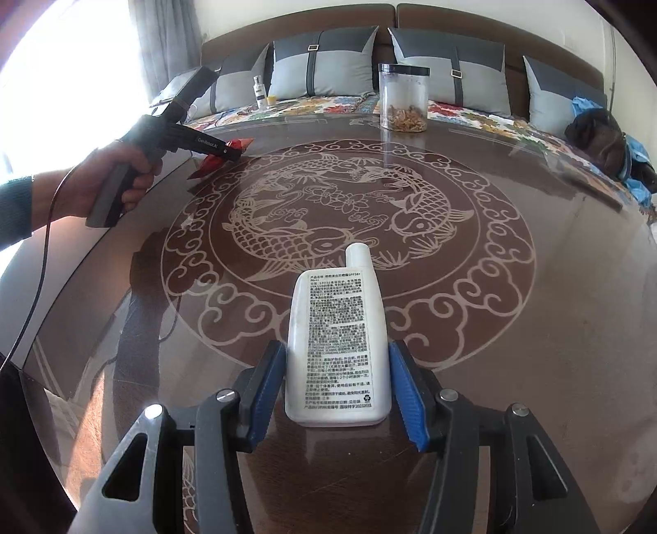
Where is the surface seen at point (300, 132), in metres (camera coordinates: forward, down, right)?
(0.381, -0.258, -0.056)

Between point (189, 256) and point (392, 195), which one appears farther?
point (392, 195)

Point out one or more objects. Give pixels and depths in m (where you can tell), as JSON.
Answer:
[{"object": "black lid", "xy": [404, 70], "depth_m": 0.274}, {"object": "white bottle", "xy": [339, 345], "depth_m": 0.114}, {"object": "red packet", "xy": [240, 144], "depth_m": 0.303}, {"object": "dark bag", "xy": [596, 140]}]

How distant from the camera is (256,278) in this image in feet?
0.560

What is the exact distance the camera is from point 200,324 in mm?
149

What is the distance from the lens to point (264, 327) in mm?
145

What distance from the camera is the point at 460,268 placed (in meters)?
0.160

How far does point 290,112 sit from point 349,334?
3.105 ft

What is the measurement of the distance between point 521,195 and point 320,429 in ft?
0.988

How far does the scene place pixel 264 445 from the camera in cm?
10.1

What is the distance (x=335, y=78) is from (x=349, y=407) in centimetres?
127.3

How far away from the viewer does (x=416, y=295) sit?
0.149m

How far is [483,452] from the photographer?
8.6cm

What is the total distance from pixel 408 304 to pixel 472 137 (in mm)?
389

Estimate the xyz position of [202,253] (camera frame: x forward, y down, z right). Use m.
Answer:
(0.195, -0.025, -0.112)

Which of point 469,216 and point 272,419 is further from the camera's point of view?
point 469,216

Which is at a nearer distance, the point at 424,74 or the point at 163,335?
the point at 163,335

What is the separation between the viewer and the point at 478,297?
0.471ft
